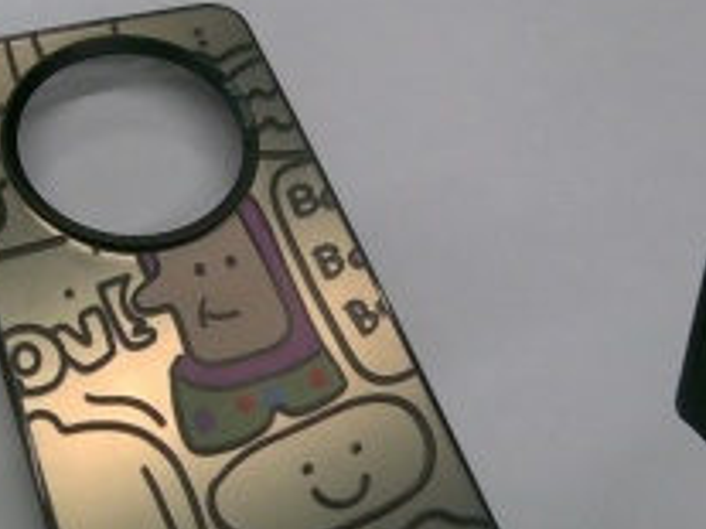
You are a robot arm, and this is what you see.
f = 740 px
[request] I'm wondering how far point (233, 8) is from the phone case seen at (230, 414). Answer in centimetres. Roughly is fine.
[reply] 11 cm
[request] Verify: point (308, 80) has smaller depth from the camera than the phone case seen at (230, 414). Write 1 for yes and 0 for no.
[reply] 0
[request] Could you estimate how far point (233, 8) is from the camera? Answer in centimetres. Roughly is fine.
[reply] 19 cm
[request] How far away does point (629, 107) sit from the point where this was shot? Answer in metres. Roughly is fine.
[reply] 0.23 m
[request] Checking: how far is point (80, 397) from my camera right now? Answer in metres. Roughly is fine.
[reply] 0.13 m
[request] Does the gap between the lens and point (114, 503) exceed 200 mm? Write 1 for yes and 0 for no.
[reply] 0
